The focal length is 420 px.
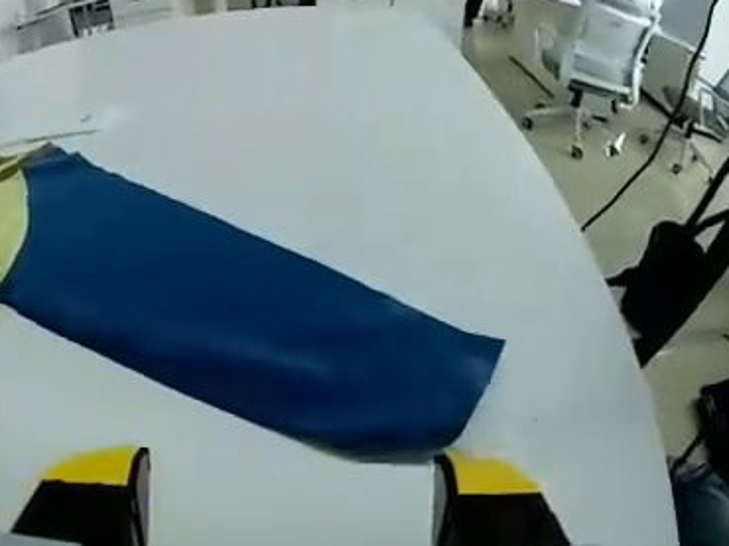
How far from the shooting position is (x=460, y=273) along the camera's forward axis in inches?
9.83

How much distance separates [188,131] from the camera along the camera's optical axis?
35.9cm

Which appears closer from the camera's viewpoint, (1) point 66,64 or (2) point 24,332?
(2) point 24,332

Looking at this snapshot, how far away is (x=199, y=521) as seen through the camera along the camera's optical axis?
14.0 centimetres

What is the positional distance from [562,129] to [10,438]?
2550mm

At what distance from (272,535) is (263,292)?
129mm

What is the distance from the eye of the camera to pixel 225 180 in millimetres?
302

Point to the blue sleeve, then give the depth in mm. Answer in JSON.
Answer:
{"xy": [231, 316], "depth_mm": 211}

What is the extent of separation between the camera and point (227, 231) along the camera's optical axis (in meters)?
0.26

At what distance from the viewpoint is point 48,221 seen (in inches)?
9.88

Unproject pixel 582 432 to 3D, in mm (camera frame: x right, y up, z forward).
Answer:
(114, -80, 180)

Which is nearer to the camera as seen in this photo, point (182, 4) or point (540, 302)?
point (540, 302)

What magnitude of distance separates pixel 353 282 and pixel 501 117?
0.29 metres

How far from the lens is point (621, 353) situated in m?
0.21

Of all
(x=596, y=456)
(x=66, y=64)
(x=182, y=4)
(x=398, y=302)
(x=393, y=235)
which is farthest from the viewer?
(x=182, y=4)

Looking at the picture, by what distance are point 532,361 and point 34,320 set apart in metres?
0.29

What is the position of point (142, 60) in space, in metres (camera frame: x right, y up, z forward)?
(-0.349, 0.354, 0.544)

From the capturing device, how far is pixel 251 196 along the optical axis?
290 millimetres
